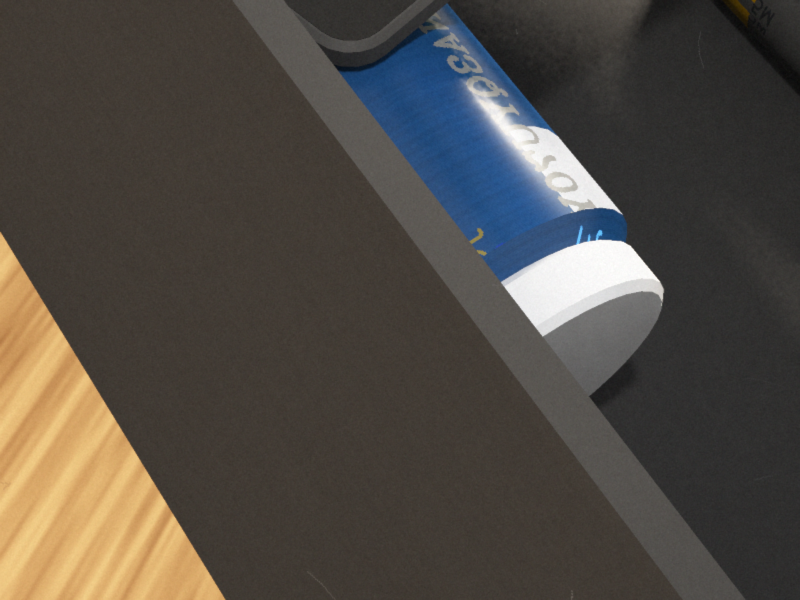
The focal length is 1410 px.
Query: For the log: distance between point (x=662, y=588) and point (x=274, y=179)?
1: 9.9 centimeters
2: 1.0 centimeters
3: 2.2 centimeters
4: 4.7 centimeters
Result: 1
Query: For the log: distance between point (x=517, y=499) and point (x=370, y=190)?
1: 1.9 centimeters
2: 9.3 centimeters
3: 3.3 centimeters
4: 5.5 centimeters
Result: 4
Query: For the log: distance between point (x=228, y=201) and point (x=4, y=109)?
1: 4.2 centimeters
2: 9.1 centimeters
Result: 2
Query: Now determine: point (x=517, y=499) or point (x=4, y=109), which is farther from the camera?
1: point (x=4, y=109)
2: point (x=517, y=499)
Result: 1
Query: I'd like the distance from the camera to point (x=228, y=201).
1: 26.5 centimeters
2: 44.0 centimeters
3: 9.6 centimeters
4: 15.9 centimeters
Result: 1
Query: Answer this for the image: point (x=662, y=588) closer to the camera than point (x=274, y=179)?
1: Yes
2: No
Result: 1
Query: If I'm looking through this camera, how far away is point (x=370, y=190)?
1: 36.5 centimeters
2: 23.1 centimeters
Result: 2
